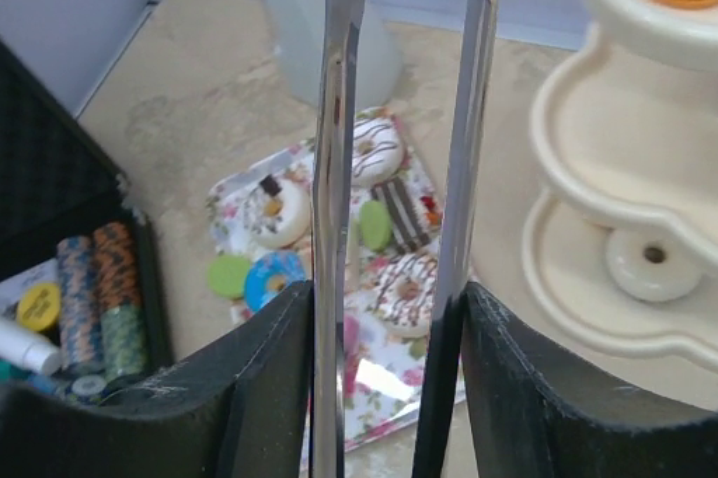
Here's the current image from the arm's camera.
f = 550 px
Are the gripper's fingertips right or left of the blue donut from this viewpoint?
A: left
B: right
B
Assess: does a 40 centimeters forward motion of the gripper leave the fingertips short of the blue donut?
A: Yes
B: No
B
